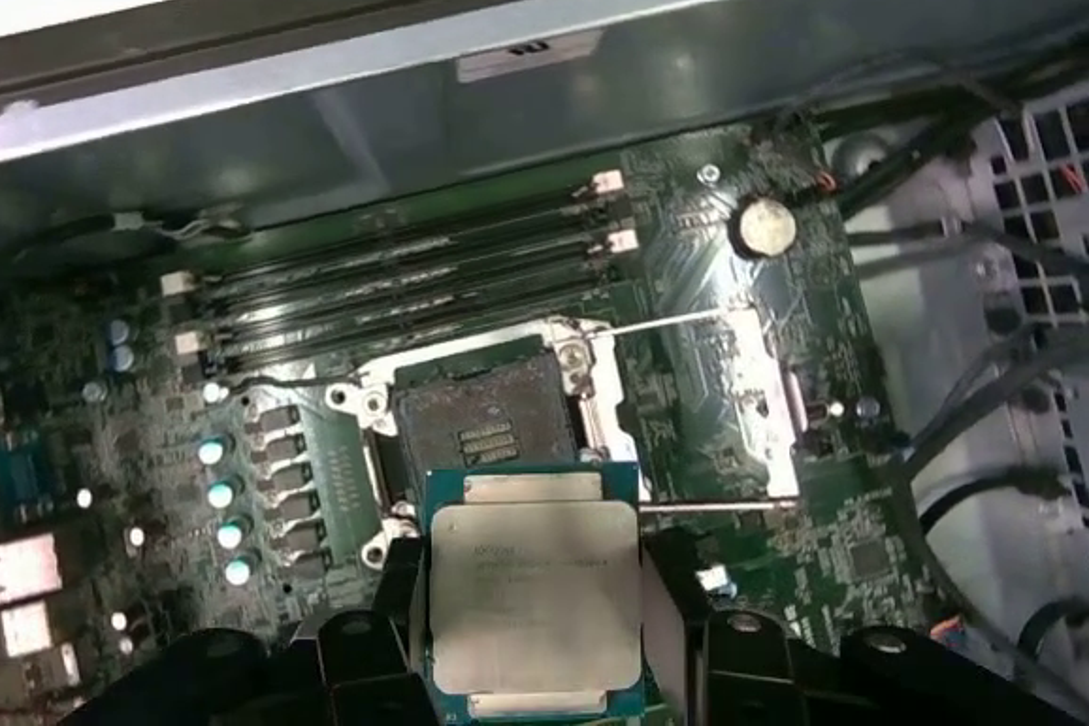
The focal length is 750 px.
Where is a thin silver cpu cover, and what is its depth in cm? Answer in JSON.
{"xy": [534, 579], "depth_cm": 15.3}
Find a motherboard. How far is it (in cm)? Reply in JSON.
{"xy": [215, 425], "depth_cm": 25.9}
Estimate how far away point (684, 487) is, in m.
0.263
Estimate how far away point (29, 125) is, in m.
0.114
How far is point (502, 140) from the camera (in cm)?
22.7
